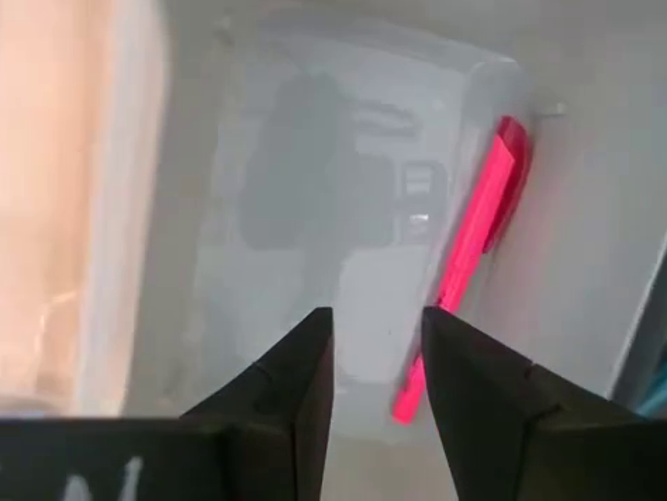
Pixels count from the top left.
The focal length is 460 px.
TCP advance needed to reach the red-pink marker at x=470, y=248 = 7.9 centimeters
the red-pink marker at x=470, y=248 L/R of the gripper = right
